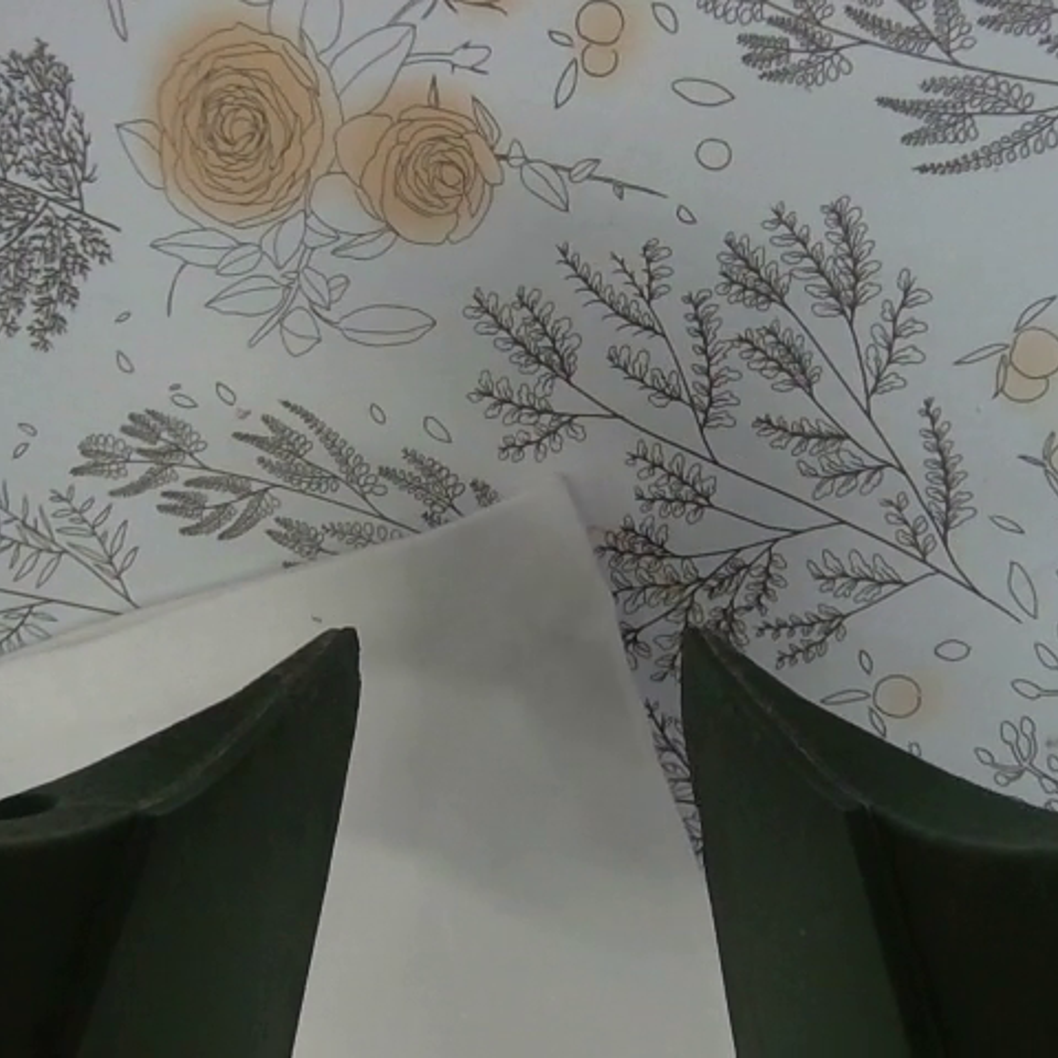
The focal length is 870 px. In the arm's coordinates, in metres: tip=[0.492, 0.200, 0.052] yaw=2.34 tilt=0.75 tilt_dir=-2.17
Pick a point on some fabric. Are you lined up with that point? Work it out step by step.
Fabric: pixel (219, 292)
Where the gripper would land if lowered straight down: (548, 608)
Error right in the picture ≈ -0.070 m
Error up in the picture ≈ 0.065 m
Picture right, in the arm's axes = (cos(yaw), sin(yaw)) = (cos(2.34), sin(2.34)) = (-0.696, 0.718)
Picture up, in the arm's axes = (-sin(yaw), cos(yaw)) = (-0.718, -0.696)
Move = error right × picture right + error up × picture up = -0.070 × (-0.696, 0.718) + 0.065 × (-0.718, -0.696) = (0.002, -0.096) m
Goal = tip + move = (0.492, 0.200) + (0.002, -0.096) = (0.494, 0.104) m
Length of the move = √(0.002² + (-0.096)²) = 0.096 m
Lined up (within 0.02 m)? 0.096 ≥ 0.02, so no
